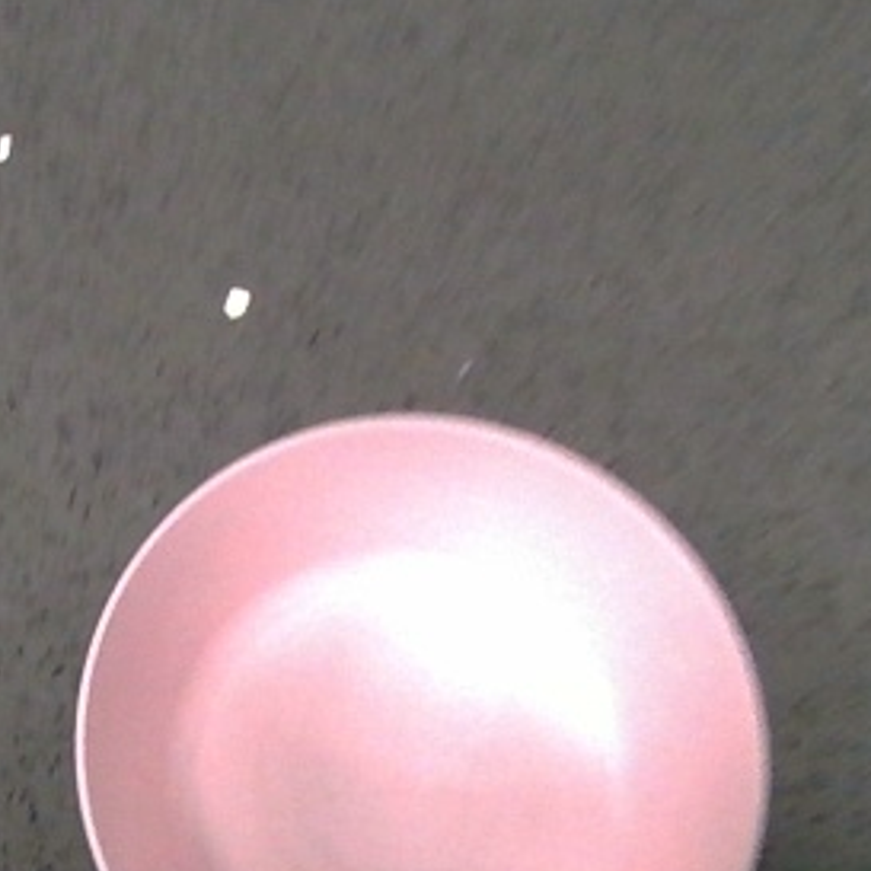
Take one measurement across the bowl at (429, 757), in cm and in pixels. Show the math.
Physical size ~ 12.1 cm
Opposite edges: (78, 759), (767, 759)
Size in pixels = 767 - 78 = 689 px
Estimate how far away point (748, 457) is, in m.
0.296
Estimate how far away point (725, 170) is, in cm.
33.3
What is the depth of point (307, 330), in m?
0.305
